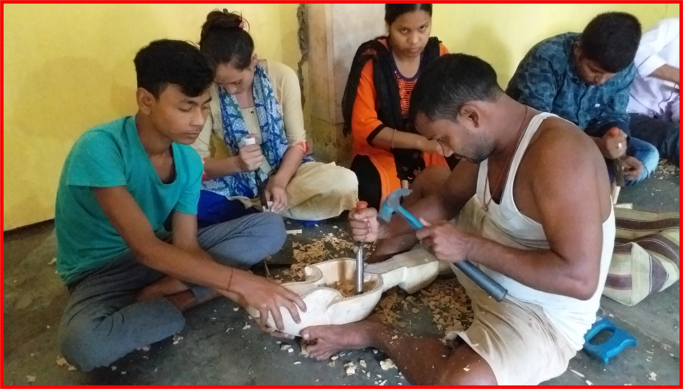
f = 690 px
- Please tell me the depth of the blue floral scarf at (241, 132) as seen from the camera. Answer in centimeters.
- about 198.5 centimeters
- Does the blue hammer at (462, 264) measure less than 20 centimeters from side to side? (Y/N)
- Y
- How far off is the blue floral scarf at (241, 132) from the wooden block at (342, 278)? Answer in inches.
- about 22.4 inches
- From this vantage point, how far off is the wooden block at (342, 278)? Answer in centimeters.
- about 168.7 centimeters
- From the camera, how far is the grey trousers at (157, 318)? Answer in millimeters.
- about 1485 millimeters
